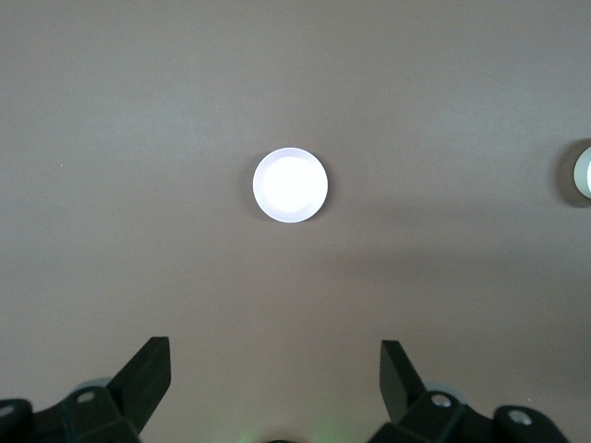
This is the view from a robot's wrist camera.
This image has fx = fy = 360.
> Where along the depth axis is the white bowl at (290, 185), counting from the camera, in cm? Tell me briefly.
The white bowl at (290, 185) sits 60.0 cm from the camera.
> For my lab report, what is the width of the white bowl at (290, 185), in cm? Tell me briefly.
From the image, the width of the white bowl at (290, 185) is estimated at 12.5 cm.
